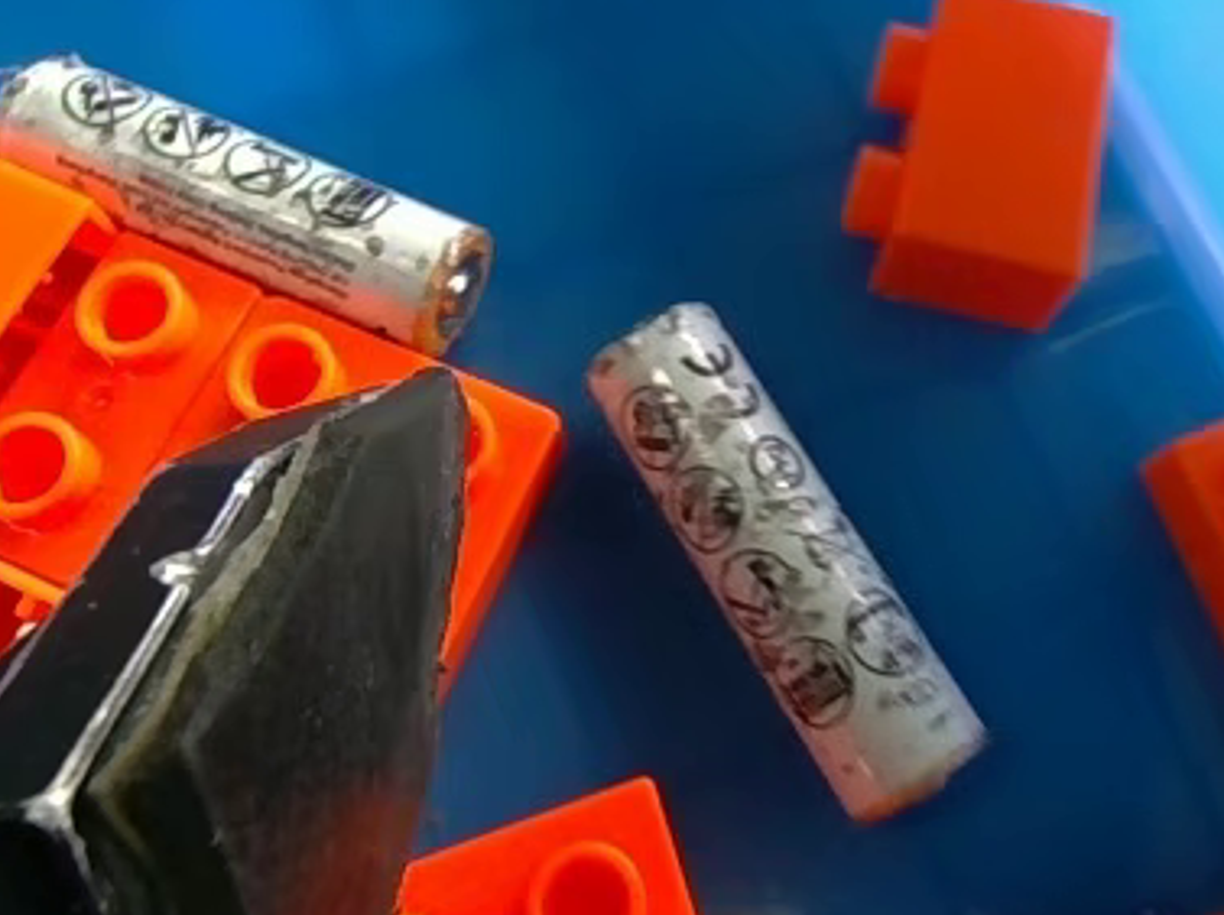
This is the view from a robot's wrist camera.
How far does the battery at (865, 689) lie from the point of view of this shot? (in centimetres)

Roughly 11 cm.

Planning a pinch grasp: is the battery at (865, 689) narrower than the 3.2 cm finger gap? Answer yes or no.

yes

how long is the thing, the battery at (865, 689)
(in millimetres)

Roughly 48 mm at its longest.

